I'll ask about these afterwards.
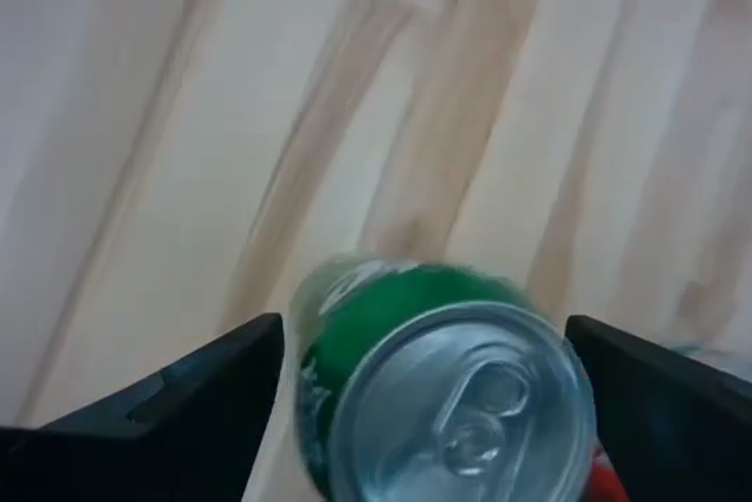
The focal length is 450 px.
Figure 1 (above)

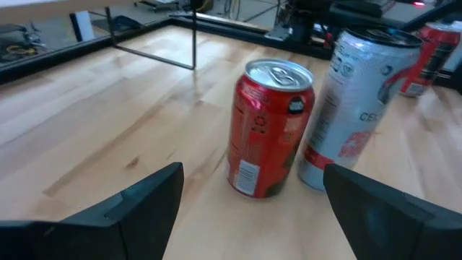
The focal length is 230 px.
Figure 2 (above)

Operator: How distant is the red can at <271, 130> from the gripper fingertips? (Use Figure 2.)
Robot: 0.070 metres
